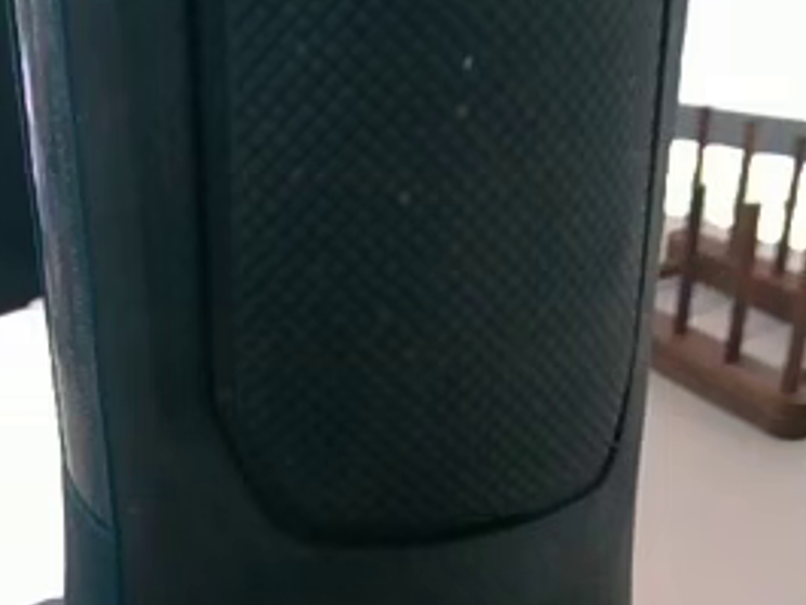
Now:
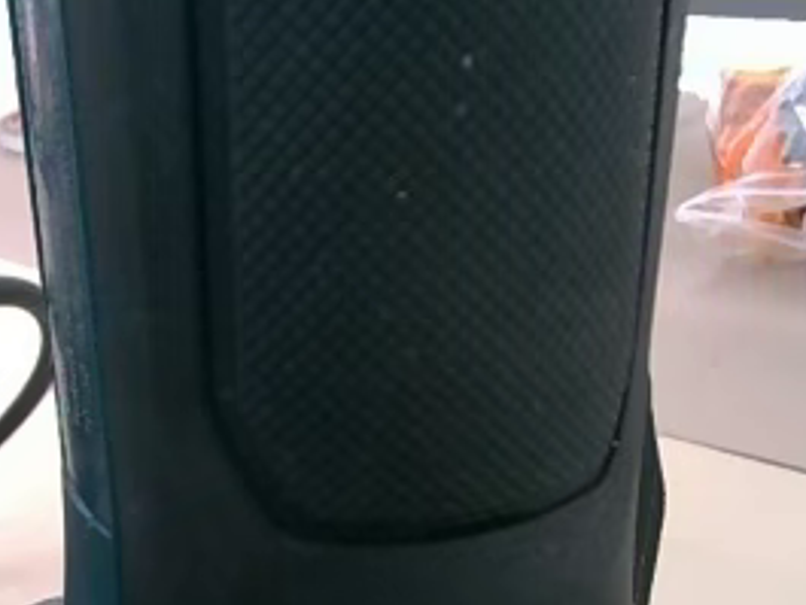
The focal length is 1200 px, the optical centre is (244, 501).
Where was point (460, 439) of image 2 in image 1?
on the gripper
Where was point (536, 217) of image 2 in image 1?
on the gripper
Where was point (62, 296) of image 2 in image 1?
on the gripper
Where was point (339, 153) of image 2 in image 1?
on the gripper
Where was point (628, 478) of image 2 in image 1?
on the gripper
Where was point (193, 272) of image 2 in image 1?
on the gripper
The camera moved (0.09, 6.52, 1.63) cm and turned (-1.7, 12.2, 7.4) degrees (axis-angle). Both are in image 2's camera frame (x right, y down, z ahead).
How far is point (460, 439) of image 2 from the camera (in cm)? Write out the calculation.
Same point in image 1: it moves with the camera, so can't triangulate
Depth by eye ≈ 6.3 cm
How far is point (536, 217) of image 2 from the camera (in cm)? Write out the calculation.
Same point in image 1: it moves with the camera, so can't triangulate
Depth by eye ≈ 6.1 cm
